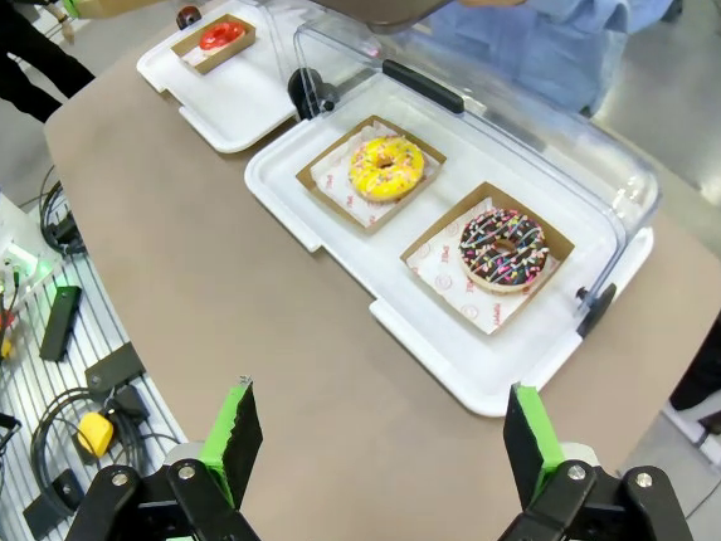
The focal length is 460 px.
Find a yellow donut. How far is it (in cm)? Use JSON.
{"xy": [388, 165], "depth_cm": 55.2}
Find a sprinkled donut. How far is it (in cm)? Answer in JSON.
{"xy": [502, 244], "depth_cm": 45.8}
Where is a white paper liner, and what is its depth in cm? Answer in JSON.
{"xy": [435, 263], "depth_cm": 49.7}
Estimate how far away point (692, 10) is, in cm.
209.0
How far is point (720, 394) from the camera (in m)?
0.93
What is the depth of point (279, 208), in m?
0.55
